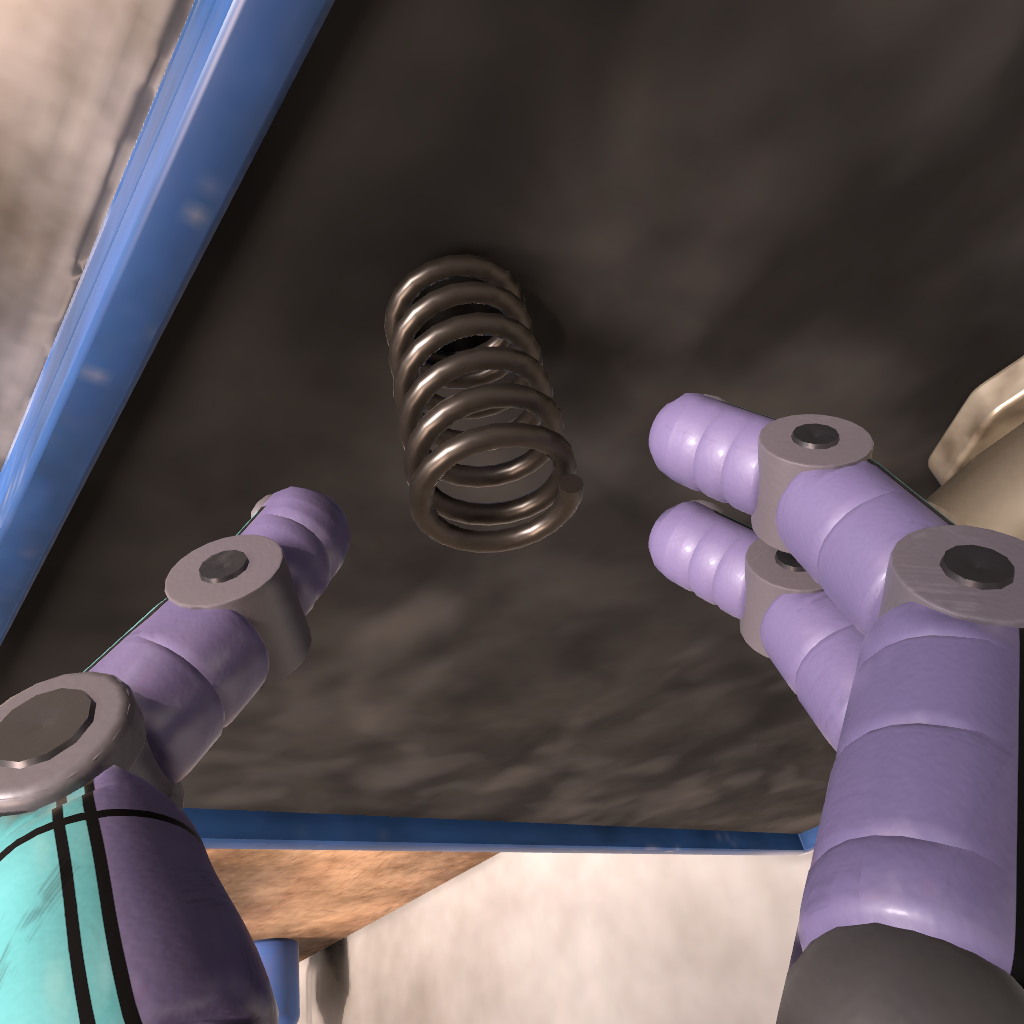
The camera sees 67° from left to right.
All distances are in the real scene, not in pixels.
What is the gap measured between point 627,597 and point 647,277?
0.099m

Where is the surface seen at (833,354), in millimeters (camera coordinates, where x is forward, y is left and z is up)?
(143, -60, 29)

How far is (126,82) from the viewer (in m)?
0.115

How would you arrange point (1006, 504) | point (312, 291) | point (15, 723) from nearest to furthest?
point (15, 723) < point (312, 291) < point (1006, 504)

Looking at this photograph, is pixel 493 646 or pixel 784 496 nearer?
pixel 784 496

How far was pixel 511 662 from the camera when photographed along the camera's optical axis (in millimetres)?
217

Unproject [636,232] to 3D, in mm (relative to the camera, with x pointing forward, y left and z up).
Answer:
(115, -19, 42)

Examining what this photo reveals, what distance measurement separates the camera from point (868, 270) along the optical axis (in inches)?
5.08

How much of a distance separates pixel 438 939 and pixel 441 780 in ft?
1.754

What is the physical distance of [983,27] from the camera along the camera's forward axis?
0.100 meters

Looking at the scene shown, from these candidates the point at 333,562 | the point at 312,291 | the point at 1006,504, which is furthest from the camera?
the point at 1006,504

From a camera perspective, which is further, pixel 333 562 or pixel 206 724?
pixel 333 562

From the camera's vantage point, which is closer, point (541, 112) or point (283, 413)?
point (541, 112)

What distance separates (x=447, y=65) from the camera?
9.2 centimetres

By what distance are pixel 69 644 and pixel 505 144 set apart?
14.2cm

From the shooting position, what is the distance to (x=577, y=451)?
0.151 metres

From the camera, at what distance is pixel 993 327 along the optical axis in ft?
0.478

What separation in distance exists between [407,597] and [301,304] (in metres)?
0.085

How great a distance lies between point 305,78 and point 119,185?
54 millimetres

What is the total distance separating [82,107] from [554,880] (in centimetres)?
63.5

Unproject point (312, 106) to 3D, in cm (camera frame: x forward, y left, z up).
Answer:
(9.3, 2.4, 4.9)

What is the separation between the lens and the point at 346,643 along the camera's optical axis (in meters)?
0.192

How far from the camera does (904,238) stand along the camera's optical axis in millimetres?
125
